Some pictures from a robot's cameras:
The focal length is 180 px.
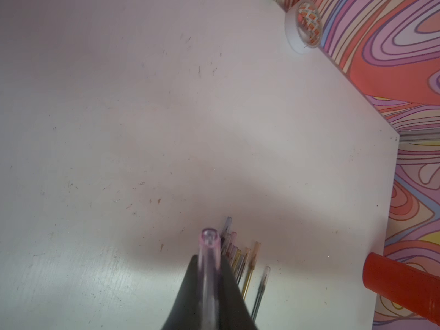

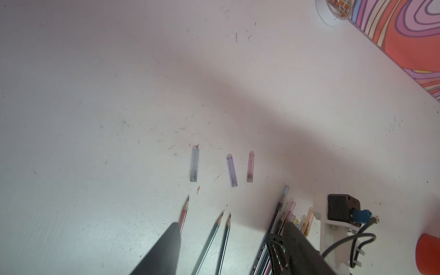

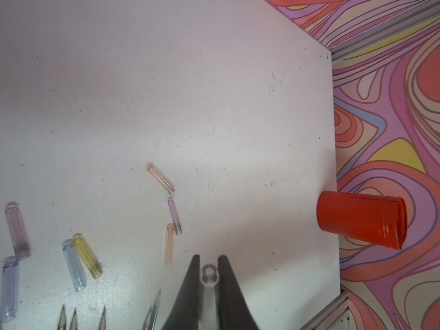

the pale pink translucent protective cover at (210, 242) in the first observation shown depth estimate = 0.09 m
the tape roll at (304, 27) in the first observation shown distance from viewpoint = 0.40 m
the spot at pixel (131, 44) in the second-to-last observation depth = 0.26 m
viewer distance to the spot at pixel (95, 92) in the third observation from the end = 0.22 m
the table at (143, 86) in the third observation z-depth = 0.25 m
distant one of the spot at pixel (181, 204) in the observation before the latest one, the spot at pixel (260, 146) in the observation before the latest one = the spot at pixel (260, 146) in the observation before the latest one
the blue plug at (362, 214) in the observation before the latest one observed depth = 0.20 m
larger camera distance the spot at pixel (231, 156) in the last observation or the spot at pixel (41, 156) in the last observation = the spot at pixel (231, 156) in the last observation
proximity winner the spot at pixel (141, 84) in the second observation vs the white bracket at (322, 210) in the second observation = the white bracket at (322, 210) in the second observation
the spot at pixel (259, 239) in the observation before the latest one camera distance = 0.31 m
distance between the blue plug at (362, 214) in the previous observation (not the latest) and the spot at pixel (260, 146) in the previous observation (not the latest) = 0.17 m
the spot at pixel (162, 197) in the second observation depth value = 0.27 m
